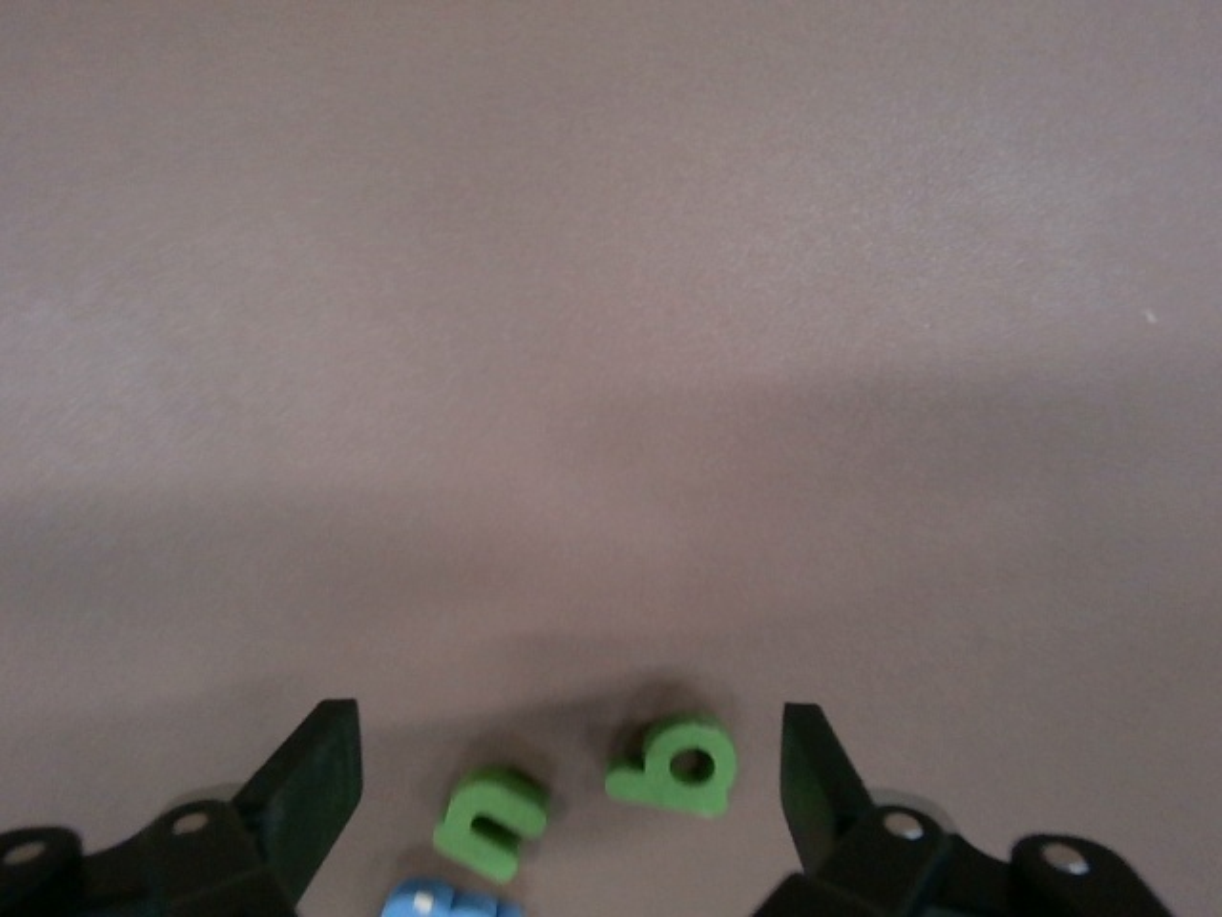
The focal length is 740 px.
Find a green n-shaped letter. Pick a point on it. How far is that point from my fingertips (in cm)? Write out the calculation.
Where the fingertips would meet: at (570, 746), depth ≈ 16.4 cm
Green n-shaped letter: at (499, 807), depth ≈ 18.9 cm
Ahead = object depth − fingertip depth = 18.9 − 16.4 = 2.5 cm
Right of the fingertips ≈ -2.0 cm
Down from the fingertips ≈ 2.5 cm
Total distance = √(ahead² + right² + down²) = √(2.5² + (-2.0)² + 2.5²) = 4.1 cm
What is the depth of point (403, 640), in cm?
18.9
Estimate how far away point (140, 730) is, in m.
0.188
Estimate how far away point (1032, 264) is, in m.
0.188
